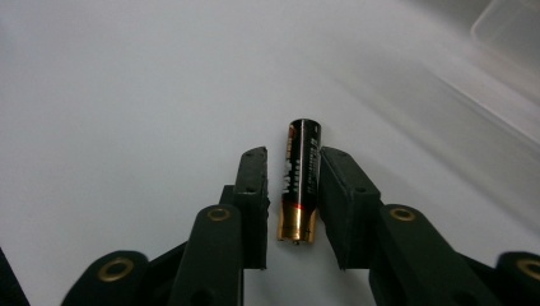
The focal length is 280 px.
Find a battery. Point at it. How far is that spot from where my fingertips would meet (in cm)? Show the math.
Where the fingertips would meet: pixel (291, 174), depth: about 11.2 cm
Battery: pixel (299, 185), depth: about 10.6 cm
Ahead = object depth - fingertip depth = 10.6 - 11.2 = -0.6 cm
Right of the fingertips: about 0.3 cm
Down from the fingertips: about 0.4 cm
Straight-line distance = sqrt(ahead^2 + right^2 + down^2) = sqrt((-0.6)^2 + 0.3^2 + 0.4^2) = 0.8 cm
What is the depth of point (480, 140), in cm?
12.1
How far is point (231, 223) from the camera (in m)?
0.068
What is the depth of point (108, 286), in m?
0.054
